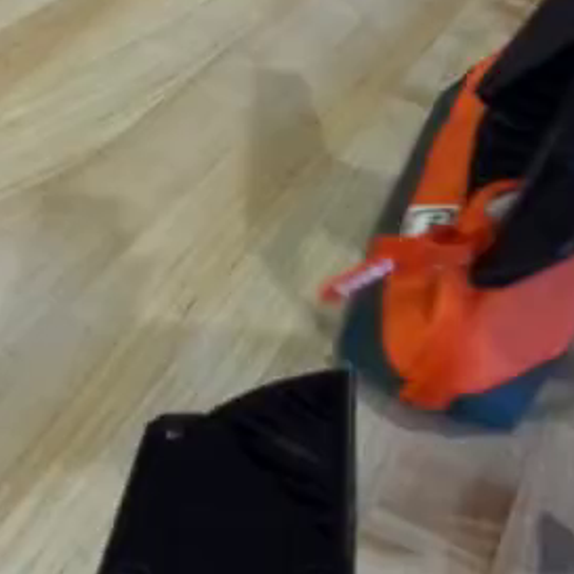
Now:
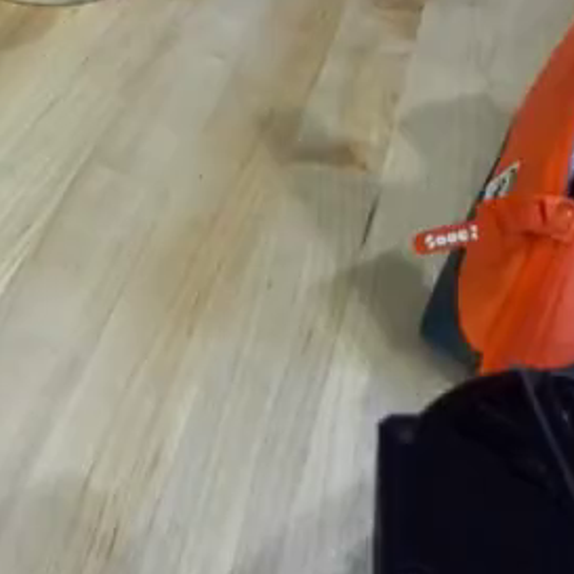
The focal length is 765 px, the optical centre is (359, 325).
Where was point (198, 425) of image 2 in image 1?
[276, 250]
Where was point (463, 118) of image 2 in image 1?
hidden
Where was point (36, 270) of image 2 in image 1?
[173, 108]
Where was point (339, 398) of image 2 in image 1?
hidden
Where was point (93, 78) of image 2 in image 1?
out of view
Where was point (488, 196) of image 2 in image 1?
moved
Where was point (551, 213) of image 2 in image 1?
moved
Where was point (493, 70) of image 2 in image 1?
out of view
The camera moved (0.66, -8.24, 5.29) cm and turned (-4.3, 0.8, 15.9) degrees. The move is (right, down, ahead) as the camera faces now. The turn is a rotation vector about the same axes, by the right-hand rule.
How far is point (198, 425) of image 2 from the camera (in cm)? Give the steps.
Same point in image 1: (276, 250)
Lens distortion: small
Without the rotation = (276, 250) rotated by (4.3, -0.8, -15.9) degrees = (239, 220)
Shift in y = 220 - 425 = -205 px
Pixels from centre = 220 - 325 = -105 px
Depth = (focal length * move down - pixels from centre * move ahead) / shift = (765 * (-8.24) - (-105) * 5.29) / (-205) = (-6303.6 - (-555.45)) / (-205) = -5748.15 / (-205) = 28.0 cm
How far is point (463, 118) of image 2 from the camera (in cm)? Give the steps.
Same point in image 1: hidden, so can't triangulate
Depth ~ 40.2 cm
